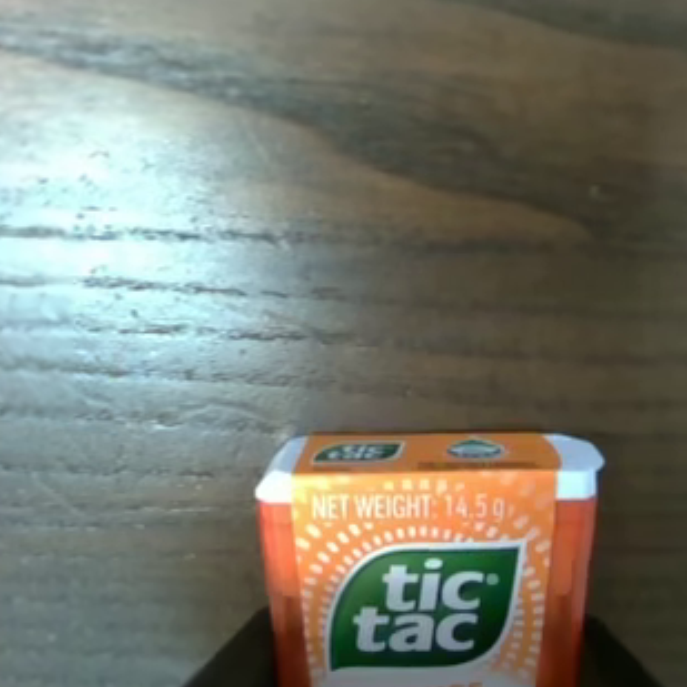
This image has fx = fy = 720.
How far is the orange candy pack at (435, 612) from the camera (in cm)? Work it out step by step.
Physical size ≈ 3.4 cm
Edge pixels: (272, 612), (583, 612)
Apparent size = 583 - 272 = 311 px
Distance = focal length * physical size / apparent size = 720 * 3.4 / 311 = 7.9 cm
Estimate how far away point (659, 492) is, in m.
0.103
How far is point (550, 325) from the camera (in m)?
0.096
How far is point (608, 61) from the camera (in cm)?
8.9
